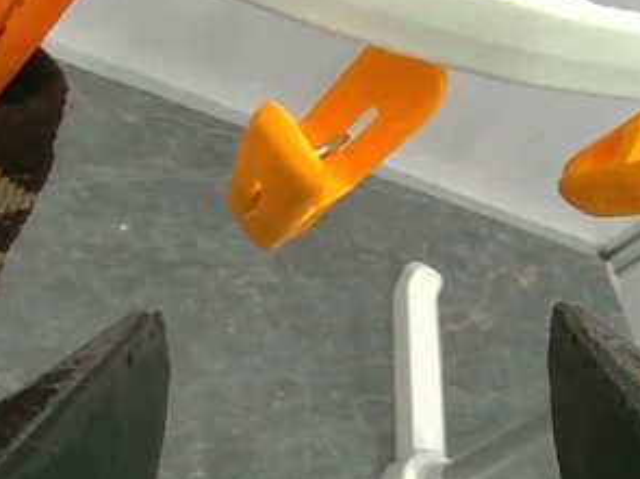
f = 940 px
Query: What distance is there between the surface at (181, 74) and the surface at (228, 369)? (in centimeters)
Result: about 23.5 cm
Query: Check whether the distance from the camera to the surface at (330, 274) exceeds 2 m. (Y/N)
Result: N
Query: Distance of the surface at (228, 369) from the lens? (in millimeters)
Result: about 606 mm
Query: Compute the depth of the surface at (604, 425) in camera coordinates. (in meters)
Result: about 0.110 m
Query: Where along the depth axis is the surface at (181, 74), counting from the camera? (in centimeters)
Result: about 70.7 cm
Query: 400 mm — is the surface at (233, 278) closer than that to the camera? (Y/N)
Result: N
